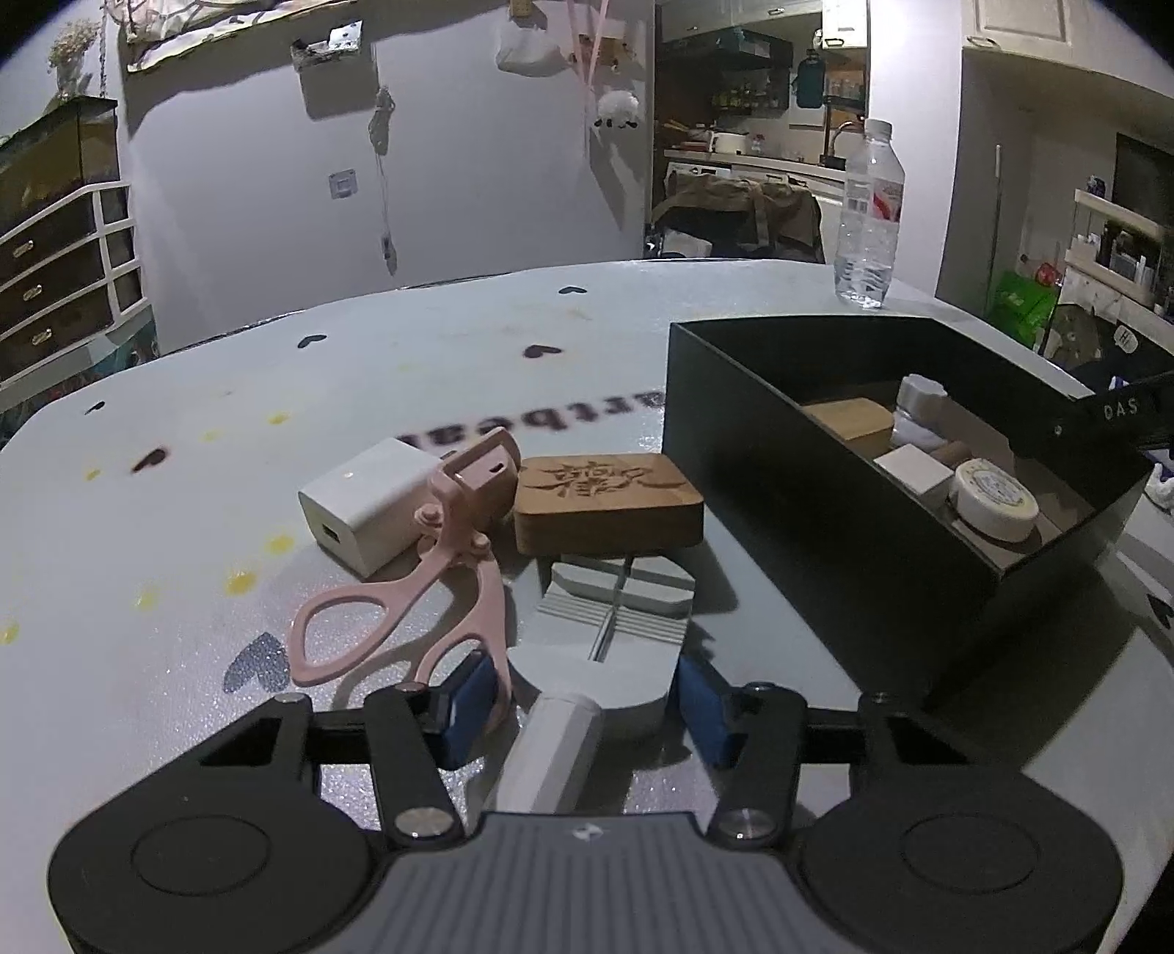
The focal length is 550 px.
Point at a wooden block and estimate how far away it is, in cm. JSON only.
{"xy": [593, 505], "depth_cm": 17.6}
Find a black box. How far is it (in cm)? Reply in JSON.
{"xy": [910, 607], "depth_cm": 13.1}
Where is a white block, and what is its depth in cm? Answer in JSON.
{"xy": [927, 478], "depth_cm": 21.4}
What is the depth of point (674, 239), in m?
1.096
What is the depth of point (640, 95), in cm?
89.6
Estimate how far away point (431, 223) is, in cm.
95.9
